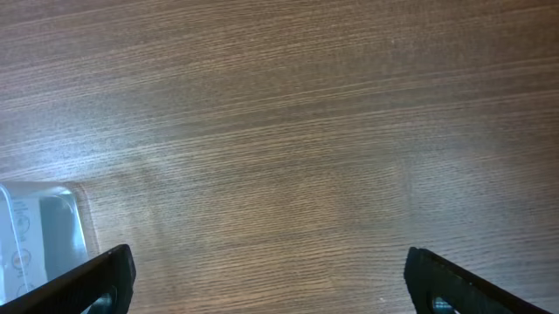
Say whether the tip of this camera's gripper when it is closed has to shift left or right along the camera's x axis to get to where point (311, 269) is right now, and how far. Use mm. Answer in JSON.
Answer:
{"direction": "right", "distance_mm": 30}

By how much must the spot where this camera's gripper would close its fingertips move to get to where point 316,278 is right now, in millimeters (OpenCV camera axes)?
(34, 70, 147)

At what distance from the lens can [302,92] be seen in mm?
251

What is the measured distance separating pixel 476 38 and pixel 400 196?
0.515 ft

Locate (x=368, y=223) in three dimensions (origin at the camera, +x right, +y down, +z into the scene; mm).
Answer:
(78, 58, 243)

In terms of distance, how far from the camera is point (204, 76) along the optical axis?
0.255 m

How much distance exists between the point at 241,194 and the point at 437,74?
0.202 m

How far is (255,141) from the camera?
0.820ft

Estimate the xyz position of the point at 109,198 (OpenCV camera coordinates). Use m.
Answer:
(-0.149, 0.038, 0.251)

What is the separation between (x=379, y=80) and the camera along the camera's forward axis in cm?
25.0

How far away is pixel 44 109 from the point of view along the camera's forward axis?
257 millimetres

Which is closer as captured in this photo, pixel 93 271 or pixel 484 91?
pixel 93 271

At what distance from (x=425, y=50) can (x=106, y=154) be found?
301 millimetres

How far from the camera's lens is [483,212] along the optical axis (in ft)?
0.788

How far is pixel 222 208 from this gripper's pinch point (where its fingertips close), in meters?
0.160

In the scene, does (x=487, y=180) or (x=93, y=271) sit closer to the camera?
(x=93, y=271)

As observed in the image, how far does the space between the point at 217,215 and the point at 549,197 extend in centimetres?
28.5

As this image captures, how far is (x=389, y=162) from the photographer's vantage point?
0.245 metres

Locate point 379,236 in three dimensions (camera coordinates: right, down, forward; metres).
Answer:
(0.088, 0.069, 0.242)

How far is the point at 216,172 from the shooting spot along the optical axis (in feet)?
0.818

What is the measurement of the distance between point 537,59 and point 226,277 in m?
0.332

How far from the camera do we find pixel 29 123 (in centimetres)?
25.7

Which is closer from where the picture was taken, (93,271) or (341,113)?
(93,271)

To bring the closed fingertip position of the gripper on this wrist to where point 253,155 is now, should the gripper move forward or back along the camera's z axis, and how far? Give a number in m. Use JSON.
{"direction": "forward", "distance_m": 0.154}

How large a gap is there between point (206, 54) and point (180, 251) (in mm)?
177
